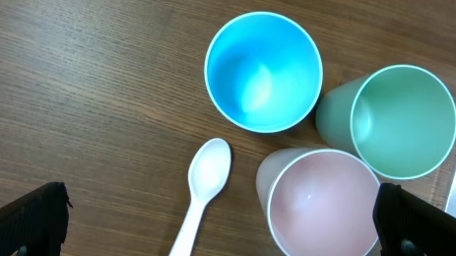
Query: Which way should the camera turn, left or right, for the pink cup @ (317, 184) to leave the frame before whatever is at the centre of the current view does? Return JSON.
Result: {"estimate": "left"}
Query: Which direction, left or right, is a sideways-moving arm going if it passes over the green cup @ (385, 114) before the spoon @ (208, 172)? Return JSON.
Result: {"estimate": "left"}
Query: In the camera's view, which way, right or left, should the green cup @ (385, 114) be pushed to move it toward the gripper? Return JSON.
Result: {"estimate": "left"}
